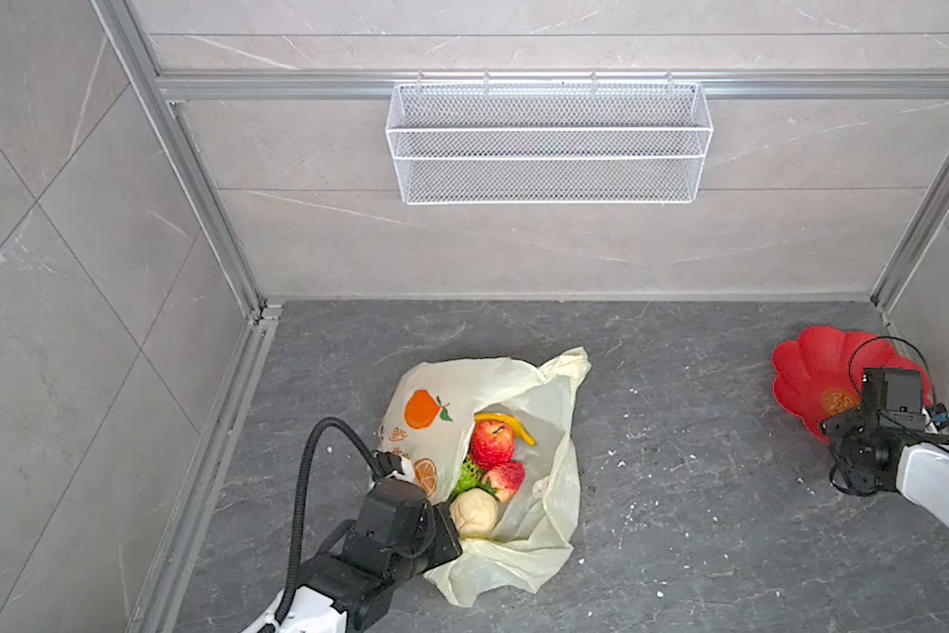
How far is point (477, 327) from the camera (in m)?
1.195
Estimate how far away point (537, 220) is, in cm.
114.4
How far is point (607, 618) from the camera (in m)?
0.867
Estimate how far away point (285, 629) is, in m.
0.546
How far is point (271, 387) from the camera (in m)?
1.114
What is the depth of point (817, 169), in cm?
105.1
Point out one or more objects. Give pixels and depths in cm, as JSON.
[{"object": "white wire mesh basket", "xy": [504, 151], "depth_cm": 95.4}]
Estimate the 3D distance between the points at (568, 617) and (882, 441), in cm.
44.3
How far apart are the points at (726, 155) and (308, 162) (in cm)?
65.7
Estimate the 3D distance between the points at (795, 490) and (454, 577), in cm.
52.3
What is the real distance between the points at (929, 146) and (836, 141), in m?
0.147
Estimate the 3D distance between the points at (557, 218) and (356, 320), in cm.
40.8
